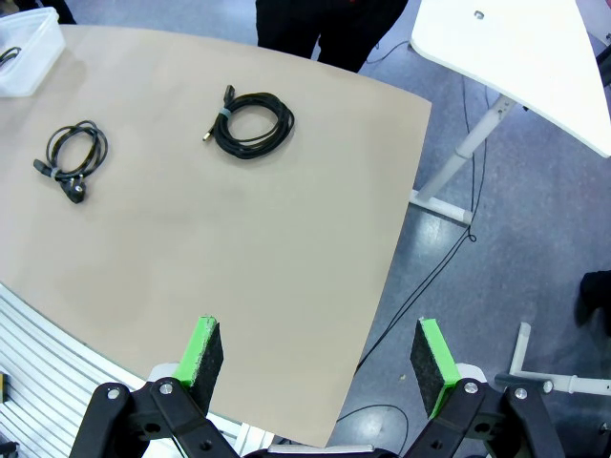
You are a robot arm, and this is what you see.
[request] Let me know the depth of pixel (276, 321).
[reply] 46.2 cm
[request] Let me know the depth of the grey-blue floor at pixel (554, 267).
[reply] 143.1 cm
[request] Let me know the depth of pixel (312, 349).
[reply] 45.3 cm
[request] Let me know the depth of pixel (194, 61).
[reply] 57.8 cm
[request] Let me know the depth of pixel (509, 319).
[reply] 136.3 cm
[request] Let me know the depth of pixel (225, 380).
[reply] 43.7 cm
